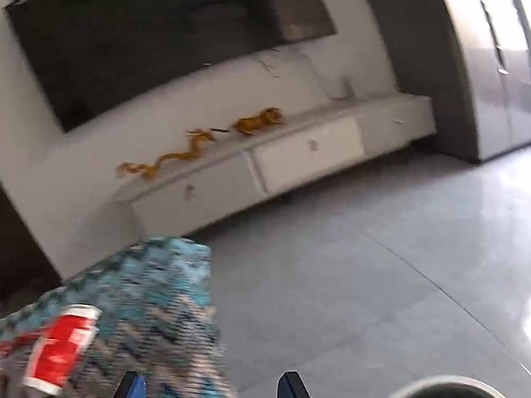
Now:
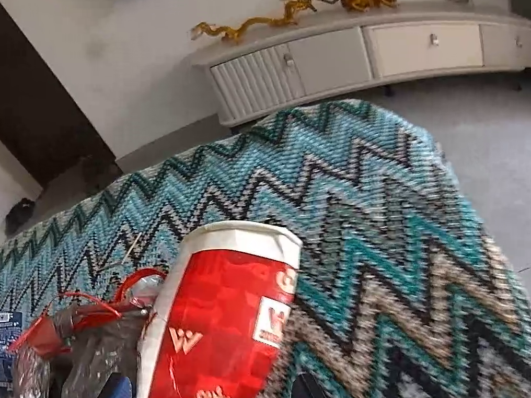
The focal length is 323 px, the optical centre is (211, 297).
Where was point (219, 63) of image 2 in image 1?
[134, 199]
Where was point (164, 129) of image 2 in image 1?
[100, 254]
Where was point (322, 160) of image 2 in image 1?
[132, 276]
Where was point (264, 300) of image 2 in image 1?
[77, 330]
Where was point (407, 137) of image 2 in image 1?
[175, 254]
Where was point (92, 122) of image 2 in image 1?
[42, 247]
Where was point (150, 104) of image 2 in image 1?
[88, 233]
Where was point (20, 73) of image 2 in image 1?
out of view
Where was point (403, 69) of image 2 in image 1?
[289, 179]
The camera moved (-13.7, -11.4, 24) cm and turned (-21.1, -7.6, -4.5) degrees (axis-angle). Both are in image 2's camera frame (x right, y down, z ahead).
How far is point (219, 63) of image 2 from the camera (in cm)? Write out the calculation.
Match in image 1: (134, 199)
Lens distortion: too large to triangulate
Depth by eye ≈ 89.9 cm
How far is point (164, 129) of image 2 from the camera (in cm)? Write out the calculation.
Match in image 1: (100, 254)
Lens distortion: too large to triangulate
Depth by eye ≈ 137.4 cm
